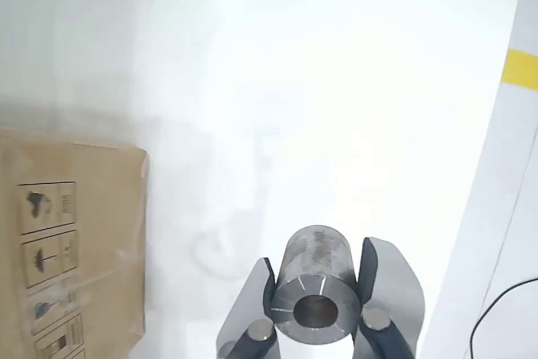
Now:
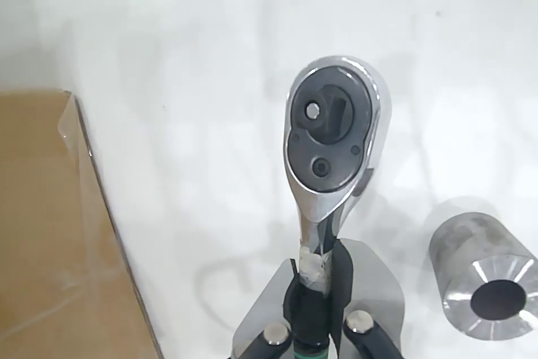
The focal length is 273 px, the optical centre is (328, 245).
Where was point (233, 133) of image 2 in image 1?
[242, 192]
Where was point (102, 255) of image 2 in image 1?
[136, 245]
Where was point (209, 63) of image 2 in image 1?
[238, 160]
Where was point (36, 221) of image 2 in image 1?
[119, 218]
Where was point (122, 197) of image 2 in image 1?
[158, 212]
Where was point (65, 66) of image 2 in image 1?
[146, 136]
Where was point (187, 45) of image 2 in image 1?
[229, 150]
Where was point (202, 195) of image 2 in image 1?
[215, 218]
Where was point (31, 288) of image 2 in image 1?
[108, 256]
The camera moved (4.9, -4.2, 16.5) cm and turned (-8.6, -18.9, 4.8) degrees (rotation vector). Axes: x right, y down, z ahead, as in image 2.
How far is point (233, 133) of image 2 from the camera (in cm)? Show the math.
In image 1: (242, 192)
Lens distortion: small
With the camera's turn undone = (242, 192) rotated by (8.6, 18.9, -4.8) degrees = (328, 155)
Disparity in x = 328 - 233 = 95 px
Pixels from centre = 328 - 328 = 0 px
Depth = (focal length * move right - pixels from centre * move ahead) / disparity = (273 * 4.9 - 0 * 16.5) / 95 = (1337.7 - 0) / 95 = 1337.7 / 95 = 14.1 cm
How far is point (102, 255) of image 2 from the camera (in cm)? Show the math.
In image 1: (136, 245)
Lens distortion: too large to triangulate
Depth ~ 18.4 cm
